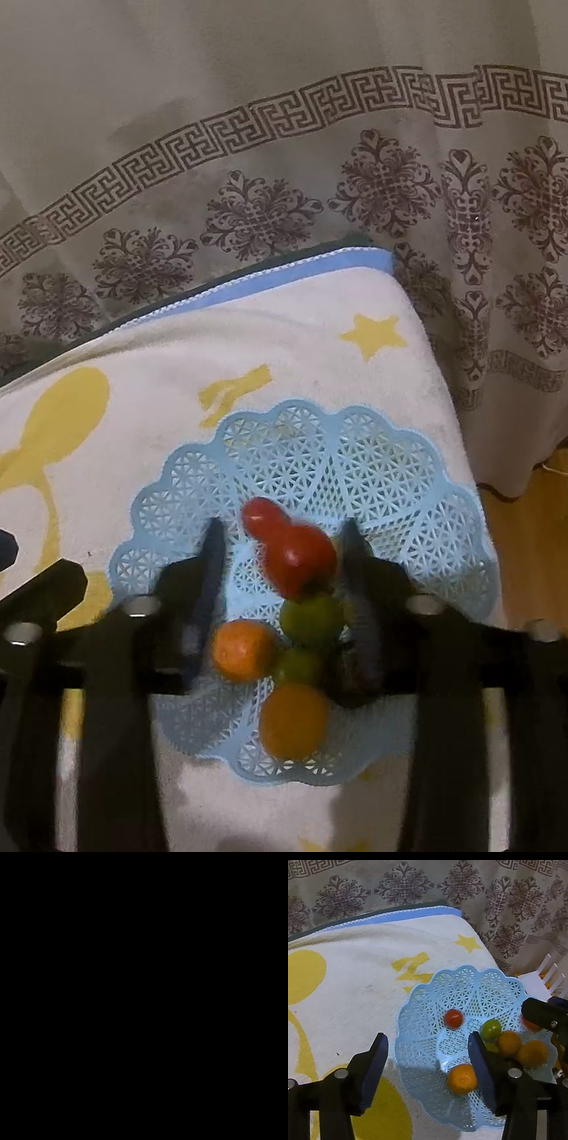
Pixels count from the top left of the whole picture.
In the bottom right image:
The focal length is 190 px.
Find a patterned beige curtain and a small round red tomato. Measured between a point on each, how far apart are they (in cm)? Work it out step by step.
Patterned beige curtain: pixel (399, 886), depth: about 41.2 cm
Small round red tomato: pixel (454, 1018), depth: about 25.7 cm
Gap across the image: about 30.6 cm
Depth gap = 41.2 - 25.7 = 15.5 cm
Straight-line distance = sqrt(gap across the image^2 + depth gap^2) = sqrt(30.6^2 + 15.5^2) = 34.3 cm
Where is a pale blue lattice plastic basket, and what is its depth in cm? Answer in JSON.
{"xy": [473, 988], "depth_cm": 27.6}
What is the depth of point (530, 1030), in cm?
24.6
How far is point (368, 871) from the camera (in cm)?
35.1
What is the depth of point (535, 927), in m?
0.69
